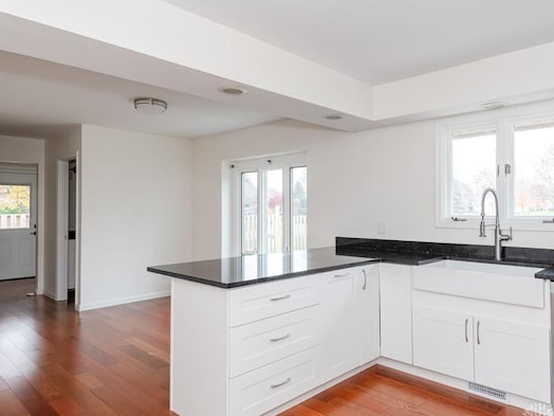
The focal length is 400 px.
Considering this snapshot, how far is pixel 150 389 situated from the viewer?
2.82 m

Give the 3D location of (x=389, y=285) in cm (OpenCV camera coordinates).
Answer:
(88, 60, 306)

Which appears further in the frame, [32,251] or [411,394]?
[32,251]

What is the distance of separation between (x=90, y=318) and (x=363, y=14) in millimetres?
4321

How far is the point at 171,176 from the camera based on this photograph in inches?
234

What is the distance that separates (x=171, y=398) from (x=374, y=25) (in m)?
2.59

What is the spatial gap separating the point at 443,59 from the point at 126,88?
265 centimetres

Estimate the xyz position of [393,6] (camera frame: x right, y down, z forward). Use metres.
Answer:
(0.63, -1.09, 2.11)

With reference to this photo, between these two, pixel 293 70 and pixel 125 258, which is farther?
pixel 125 258

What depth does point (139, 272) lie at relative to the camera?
5579 millimetres

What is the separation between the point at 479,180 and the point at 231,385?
2469mm

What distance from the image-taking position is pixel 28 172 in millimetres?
7537

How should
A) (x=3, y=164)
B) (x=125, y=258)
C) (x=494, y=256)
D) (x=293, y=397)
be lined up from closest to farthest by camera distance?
1. (x=293, y=397)
2. (x=494, y=256)
3. (x=125, y=258)
4. (x=3, y=164)

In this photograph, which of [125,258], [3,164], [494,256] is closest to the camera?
[494,256]

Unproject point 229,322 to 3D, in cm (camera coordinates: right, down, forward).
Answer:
(-25, 60, 213)

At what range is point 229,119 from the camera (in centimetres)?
466

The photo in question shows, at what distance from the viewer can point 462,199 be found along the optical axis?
3268 millimetres

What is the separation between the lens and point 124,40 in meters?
1.97

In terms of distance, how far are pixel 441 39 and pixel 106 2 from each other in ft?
6.42

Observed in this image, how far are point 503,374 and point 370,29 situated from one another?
90.7 inches

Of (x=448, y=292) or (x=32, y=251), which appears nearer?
(x=448, y=292)

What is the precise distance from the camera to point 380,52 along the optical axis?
2.74 meters

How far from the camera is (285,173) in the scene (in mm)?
4812
